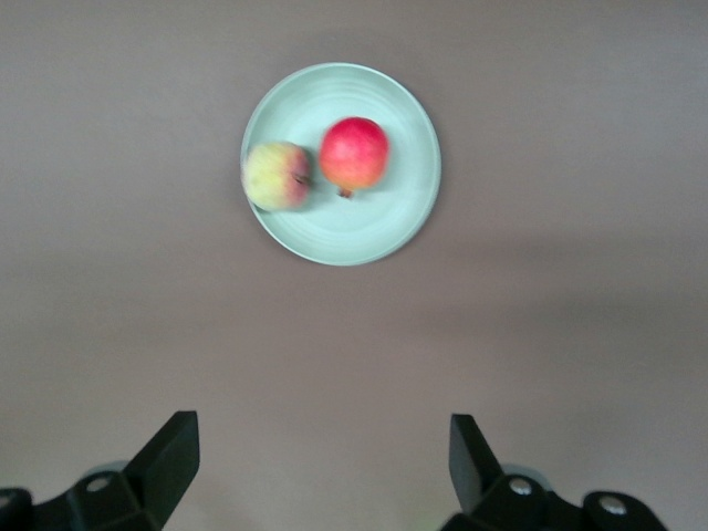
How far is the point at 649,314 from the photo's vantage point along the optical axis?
53.8 centimetres

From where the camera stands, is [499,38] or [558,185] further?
[558,185]

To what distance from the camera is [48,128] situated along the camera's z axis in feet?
1.73

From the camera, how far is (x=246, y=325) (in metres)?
0.58

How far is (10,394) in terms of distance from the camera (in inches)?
24.92

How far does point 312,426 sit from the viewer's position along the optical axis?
2.012 feet

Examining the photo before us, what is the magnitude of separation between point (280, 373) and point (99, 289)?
273mm

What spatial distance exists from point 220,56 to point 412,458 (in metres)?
0.59

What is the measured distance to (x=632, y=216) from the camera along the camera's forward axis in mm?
508

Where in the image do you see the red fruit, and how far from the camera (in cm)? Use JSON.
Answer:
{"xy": [354, 155], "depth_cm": 44.4}

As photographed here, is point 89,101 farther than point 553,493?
Yes

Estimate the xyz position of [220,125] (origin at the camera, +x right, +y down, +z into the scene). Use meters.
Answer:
(-0.165, -0.171, 0.516)

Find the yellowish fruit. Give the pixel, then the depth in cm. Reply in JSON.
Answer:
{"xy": [276, 176], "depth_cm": 47.4}

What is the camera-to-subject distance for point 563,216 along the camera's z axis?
51.4 centimetres

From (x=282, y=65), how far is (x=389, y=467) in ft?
1.83

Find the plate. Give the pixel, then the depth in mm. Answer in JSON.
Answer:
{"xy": [386, 221], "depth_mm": 522}

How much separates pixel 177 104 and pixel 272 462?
0.51m

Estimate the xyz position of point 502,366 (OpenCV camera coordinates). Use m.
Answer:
(0.195, 0.133, 0.569)

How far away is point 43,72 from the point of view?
1.678ft

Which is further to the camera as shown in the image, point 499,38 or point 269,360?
point 269,360
